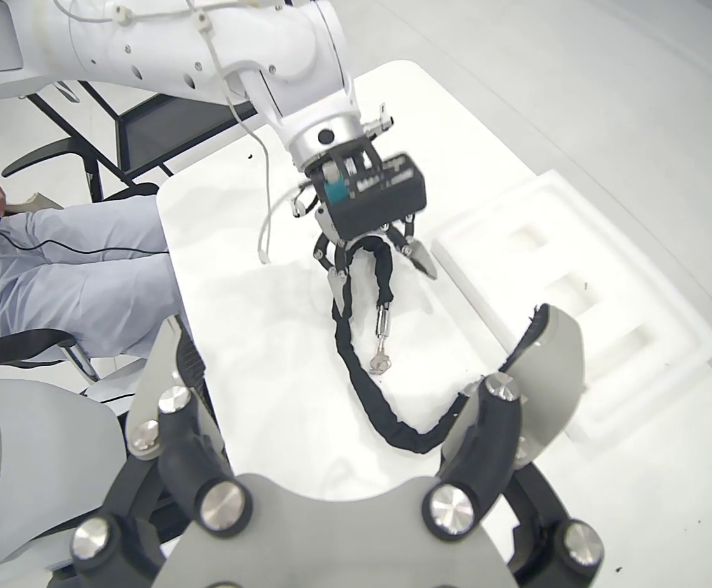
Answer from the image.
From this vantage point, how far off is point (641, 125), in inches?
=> Approximately 46.8 inches
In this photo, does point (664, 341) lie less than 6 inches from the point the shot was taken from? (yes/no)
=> No
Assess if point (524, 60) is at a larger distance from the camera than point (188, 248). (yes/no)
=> Yes
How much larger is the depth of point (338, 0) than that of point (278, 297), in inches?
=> Approximately 56.2 inches
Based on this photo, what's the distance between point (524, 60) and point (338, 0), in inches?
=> Approximately 51.8 inches
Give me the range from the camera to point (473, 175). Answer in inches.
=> Approximately 19.8 inches
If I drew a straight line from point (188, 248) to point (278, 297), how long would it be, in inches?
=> Approximately 8.2 inches
